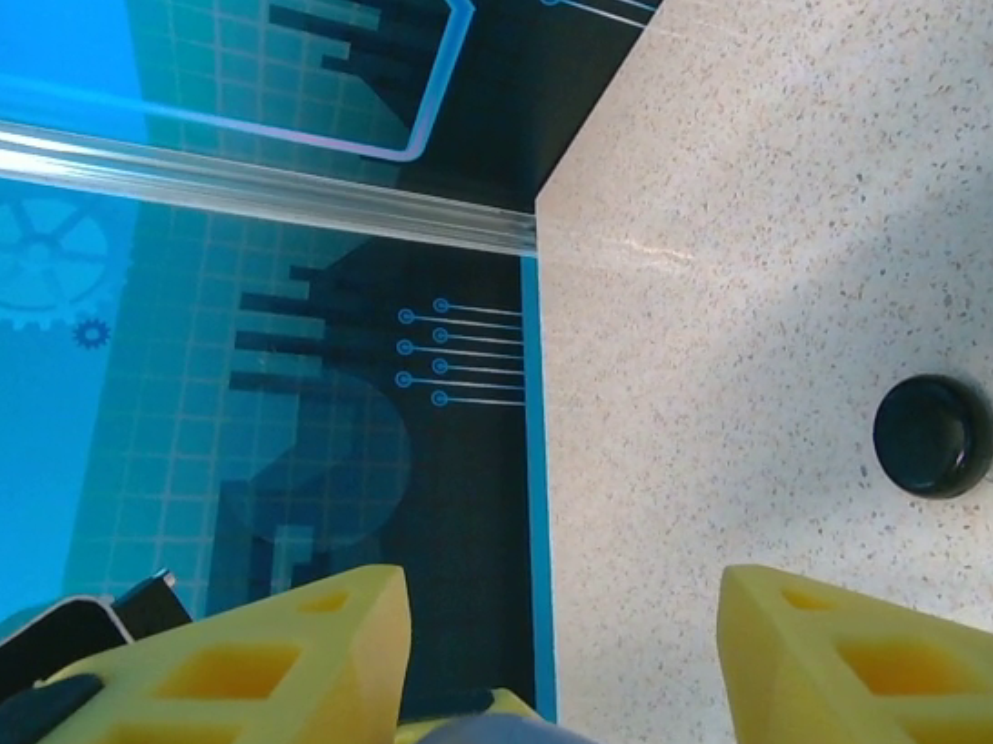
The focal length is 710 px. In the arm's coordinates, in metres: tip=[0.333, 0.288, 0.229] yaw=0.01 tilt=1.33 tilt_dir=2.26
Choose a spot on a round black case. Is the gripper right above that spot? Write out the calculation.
Round black case: at (935, 437)
Going straight down, the gripper lands: right of the image
Gap right in the image: about -0.104 m
Gap up in the image: about 0.064 m
Image right, in the arm's axes = (cos(yaw), sin(yaw)) = (cos(0.01), sin(0.01)) = (1.000, 0.010)
Image up, in the arm's axes = (-sin(yaw), cos(yaw)) = (-0.010, 1.000)
Move = gap right * image right + gap up * image up = -0.104 * (1.000, 0.010) + 0.064 * (-0.010, 1.000) = (-0.105, 0.063) m
New position = tip + move = (0.333, 0.288) + (-0.105, 0.063) = (0.228, 0.351) m
Length of the move = sqrt((-0.105)^2 + 0.063^2) = 0.122 m
Lined up (within 0.02 m)? 0.122 >= 0.02, so no
